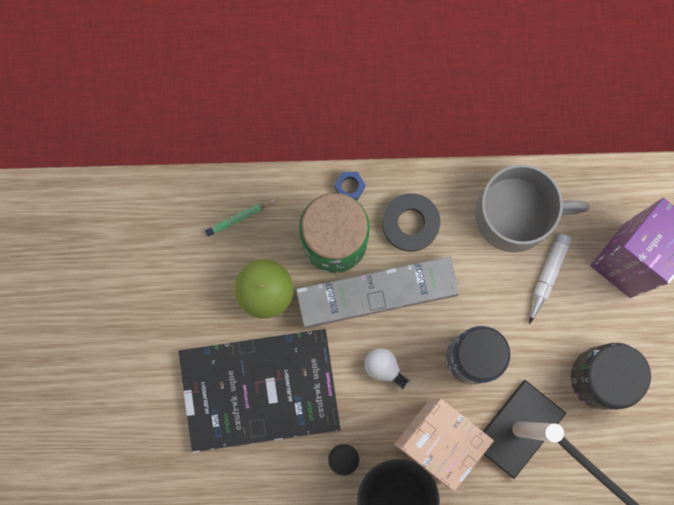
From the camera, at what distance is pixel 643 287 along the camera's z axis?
4.989 ft

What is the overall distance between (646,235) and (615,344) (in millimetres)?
151

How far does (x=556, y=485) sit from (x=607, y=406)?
13.6 cm

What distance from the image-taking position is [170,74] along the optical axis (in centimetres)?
241.0

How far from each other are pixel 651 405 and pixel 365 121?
37.43 inches

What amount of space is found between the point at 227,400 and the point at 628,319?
48.4cm

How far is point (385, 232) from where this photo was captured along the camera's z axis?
1609mm

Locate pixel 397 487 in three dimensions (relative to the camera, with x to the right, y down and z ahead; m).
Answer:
(0.071, 0.275, 1.590)

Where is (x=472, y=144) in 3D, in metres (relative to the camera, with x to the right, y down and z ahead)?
(0.239, -0.189, 2.394)

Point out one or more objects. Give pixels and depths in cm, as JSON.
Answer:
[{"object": "ball", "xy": [343, 459], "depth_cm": 156.1}, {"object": "jar", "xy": [478, 355], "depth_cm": 148.0}]

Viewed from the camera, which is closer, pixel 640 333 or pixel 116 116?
pixel 640 333

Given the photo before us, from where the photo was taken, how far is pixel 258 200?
163.3 centimetres

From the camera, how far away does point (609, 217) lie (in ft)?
5.35

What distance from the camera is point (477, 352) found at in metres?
1.48

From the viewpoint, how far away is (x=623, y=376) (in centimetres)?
149.9

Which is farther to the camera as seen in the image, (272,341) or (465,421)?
(272,341)

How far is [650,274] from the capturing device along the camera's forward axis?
1449mm

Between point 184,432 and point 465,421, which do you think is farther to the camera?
point 184,432
